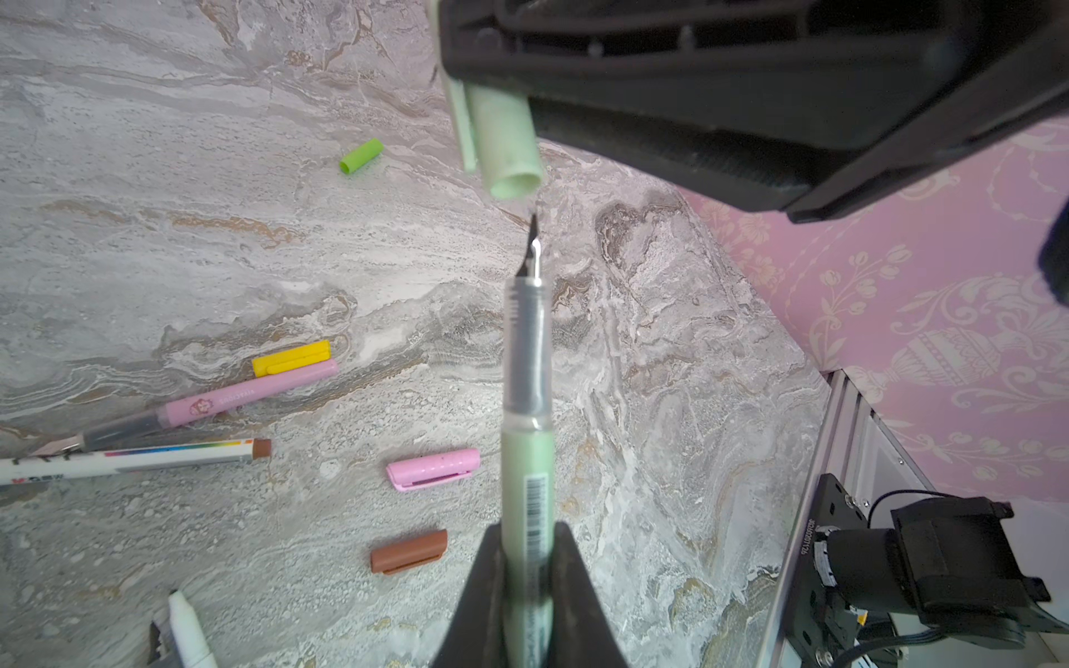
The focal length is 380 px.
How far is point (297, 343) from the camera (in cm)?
23.9
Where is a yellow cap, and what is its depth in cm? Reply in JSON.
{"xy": [292, 358], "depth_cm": 22.6}
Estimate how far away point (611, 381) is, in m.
0.351
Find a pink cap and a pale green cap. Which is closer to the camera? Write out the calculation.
Pink cap: at (434, 469), depth ~ 23.7 cm
Pale green cap: at (503, 144), depth ~ 7.7 cm
Compare the depths: 7.7 < 23.7
Closer: pale green cap
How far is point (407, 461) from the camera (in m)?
0.233
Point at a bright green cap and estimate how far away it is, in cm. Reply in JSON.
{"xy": [361, 156], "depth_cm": 31.1}
